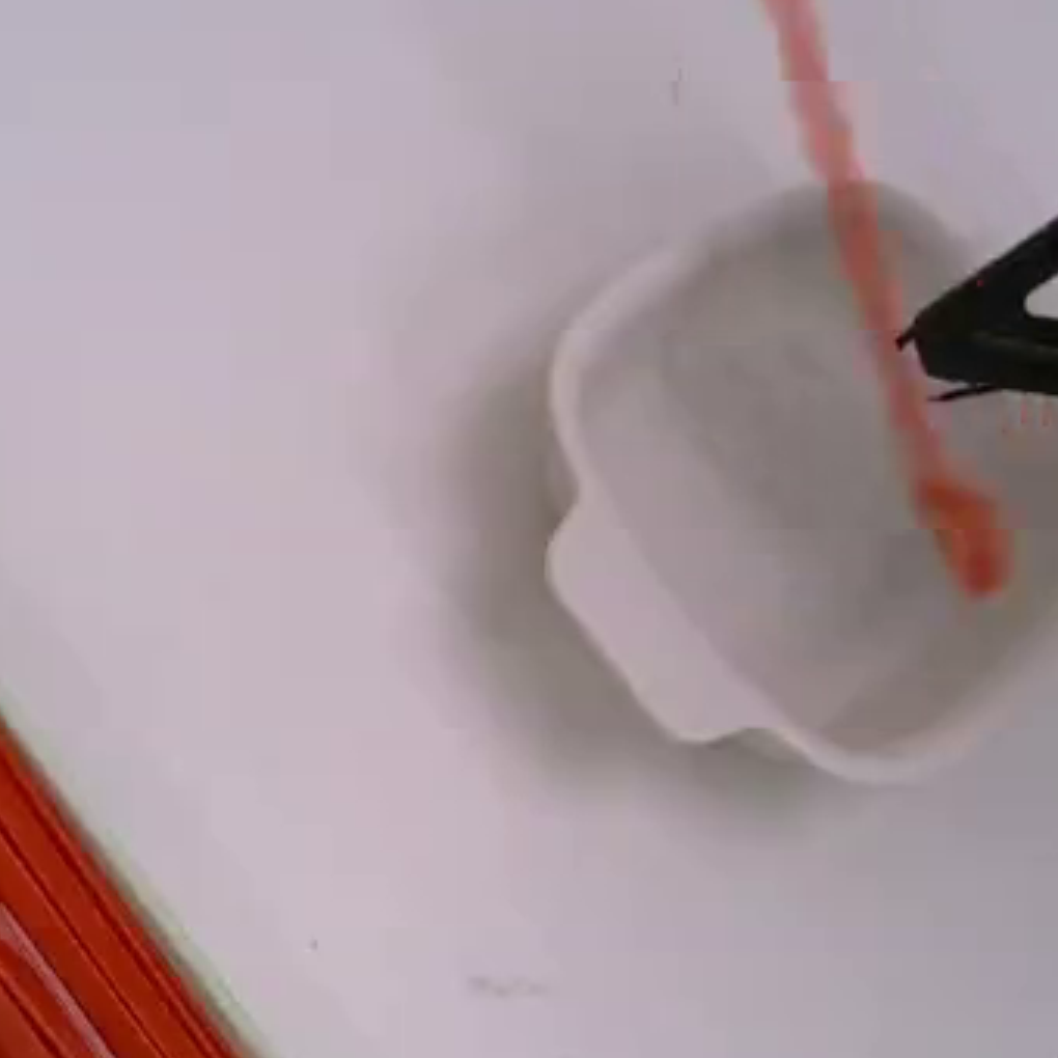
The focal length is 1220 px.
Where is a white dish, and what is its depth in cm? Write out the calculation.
Position in the image: (745, 564)
Opposite edges: (573, 324), (1016, 687)
Apparent size = √((1016 - 573)² + (687 - 324)²) = 573 px
Physical size ≈ 15.0 cm
Distance = focal length × physical size / apparent size = 1220 × 15.0 / 573 = 31.9 cm
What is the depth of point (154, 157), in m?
0.314
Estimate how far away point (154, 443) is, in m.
0.282
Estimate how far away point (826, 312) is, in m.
0.388
